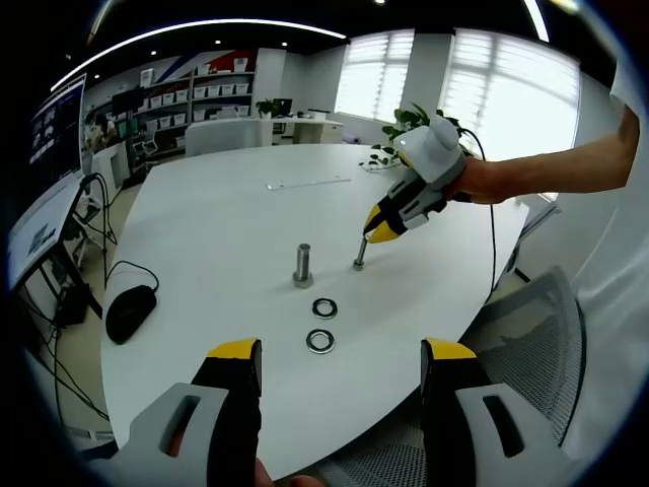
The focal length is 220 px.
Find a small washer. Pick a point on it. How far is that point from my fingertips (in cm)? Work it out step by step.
Where the fingertips would meet: pixel (341, 349), depth: about 11.6 cm
Small washer: pixel (316, 332), depth: about 26.4 cm
Forward = object depth - fingertip depth = 26.4 - 11.6 = 14.8 cm
Right of the fingertips: about -2.8 cm
Down from the fingertips: about 5.1 cm
Distance = sqrt(forward^2 + right^2 + down^2) = sqrt(14.8^2 + (-2.8)^2 + 5.1^2) = 15.9 cm
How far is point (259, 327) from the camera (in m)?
0.256
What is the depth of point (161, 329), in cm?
21.0
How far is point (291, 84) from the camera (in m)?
3.814
